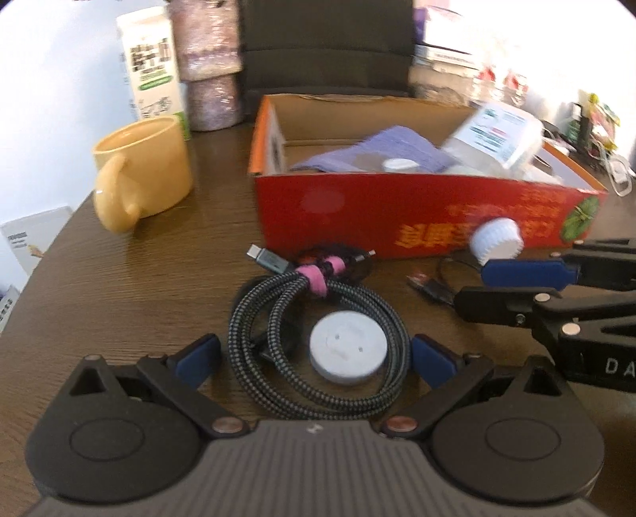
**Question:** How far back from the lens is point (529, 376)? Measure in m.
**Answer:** Approximately 0.070 m.

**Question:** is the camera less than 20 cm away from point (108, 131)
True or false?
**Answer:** False.

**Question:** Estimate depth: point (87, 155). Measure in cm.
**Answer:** Approximately 51.5 cm.

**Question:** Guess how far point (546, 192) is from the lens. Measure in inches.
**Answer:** Approximately 6.7 in.

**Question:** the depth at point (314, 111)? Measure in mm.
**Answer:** Approximately 331 mm.

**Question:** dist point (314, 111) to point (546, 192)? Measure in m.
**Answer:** Approximately 0.274 m.

